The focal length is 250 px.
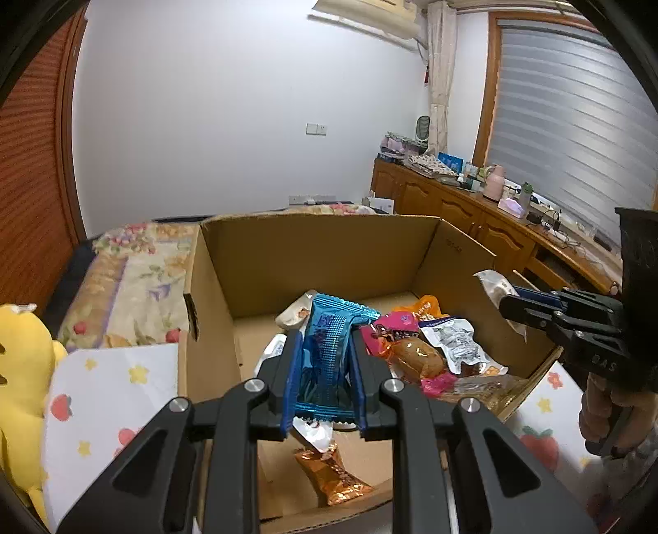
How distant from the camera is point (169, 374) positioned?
0.203 meters

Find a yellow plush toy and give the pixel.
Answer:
(20, 370)

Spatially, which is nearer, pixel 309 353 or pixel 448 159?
pixel 309 353

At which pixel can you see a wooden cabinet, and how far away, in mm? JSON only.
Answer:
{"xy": [473, 213], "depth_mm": 1300}

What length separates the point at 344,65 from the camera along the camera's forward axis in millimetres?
1485

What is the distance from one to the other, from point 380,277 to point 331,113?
6.138 feet

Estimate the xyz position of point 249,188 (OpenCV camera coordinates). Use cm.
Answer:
(-60.6, -65.4, 183.0)

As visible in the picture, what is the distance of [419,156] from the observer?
1742 mm

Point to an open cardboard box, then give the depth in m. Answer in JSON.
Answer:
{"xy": [254, 263], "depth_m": 0.255}

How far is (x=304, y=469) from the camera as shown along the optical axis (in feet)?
0.494

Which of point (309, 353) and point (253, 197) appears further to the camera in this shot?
point (253, 197)

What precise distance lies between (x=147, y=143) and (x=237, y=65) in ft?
2.716

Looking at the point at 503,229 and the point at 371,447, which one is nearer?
the point at 371,447

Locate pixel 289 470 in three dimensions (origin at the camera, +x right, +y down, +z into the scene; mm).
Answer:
(-29, 156, 152)

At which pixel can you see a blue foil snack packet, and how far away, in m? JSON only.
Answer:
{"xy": [329, 353], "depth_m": 0.105}

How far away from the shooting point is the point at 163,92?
110.6 cm

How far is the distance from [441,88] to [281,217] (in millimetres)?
2126

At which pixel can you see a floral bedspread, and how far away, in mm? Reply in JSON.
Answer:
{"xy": [135, 283], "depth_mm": 642}

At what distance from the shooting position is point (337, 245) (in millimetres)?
283

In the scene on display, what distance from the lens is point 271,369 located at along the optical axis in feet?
0.276

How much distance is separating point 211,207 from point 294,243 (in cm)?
180.8

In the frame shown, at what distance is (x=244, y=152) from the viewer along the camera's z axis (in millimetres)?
1642

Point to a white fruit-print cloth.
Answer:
(111, 386)
